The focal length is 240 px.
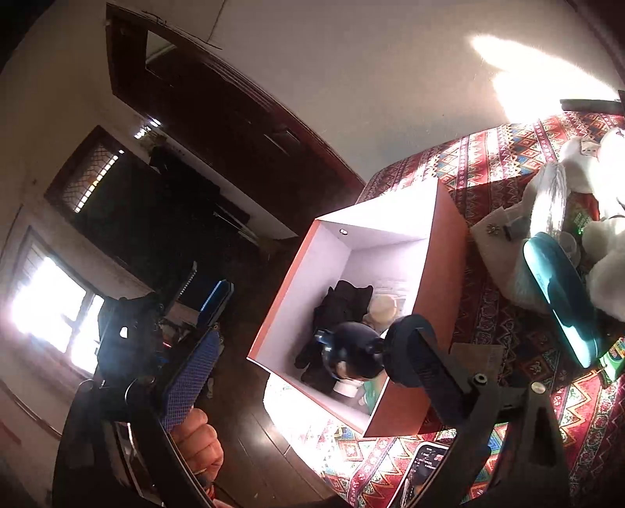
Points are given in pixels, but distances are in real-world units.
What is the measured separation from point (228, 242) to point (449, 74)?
211.5 centimetres

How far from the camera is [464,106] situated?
447 millimetres

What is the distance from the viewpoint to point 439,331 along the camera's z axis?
244 mm

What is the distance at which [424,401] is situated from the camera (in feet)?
0.740

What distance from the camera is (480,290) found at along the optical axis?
0.272 metres

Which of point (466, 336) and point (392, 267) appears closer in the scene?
point (466, 336)

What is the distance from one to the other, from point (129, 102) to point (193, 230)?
50.55 inches

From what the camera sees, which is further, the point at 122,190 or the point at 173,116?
the point at 122,190

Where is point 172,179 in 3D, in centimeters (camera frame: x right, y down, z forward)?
(-116.3, -67.8, 173.8)

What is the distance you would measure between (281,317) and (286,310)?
0.018 meters

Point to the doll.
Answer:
(351, 355)

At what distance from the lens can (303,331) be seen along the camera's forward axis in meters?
0.479

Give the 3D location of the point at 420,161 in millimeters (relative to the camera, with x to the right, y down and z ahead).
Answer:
(298, -262, 562)

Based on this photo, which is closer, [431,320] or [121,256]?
[431,320]

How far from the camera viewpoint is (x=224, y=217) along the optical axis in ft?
6.738

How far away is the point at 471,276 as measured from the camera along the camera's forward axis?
0.296 m

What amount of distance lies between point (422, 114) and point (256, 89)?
1.979 feet

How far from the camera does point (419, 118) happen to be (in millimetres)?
567
